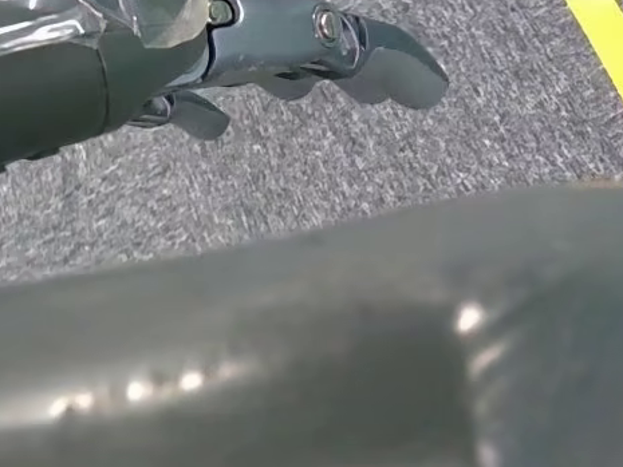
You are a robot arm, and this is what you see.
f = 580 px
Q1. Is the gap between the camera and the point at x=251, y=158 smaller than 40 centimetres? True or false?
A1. False

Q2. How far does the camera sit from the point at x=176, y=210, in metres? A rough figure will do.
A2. Maybe 0.55 metres.

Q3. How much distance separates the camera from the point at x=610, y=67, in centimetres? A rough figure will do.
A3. Maybe 47 centimetres.

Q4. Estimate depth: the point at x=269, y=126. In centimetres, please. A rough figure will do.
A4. Roughly 54 centimetres.

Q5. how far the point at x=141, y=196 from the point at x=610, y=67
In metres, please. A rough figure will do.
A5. Estimated: 0.43 metres.

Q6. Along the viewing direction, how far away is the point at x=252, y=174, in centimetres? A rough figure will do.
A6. Somewhere near 53 centimetres.

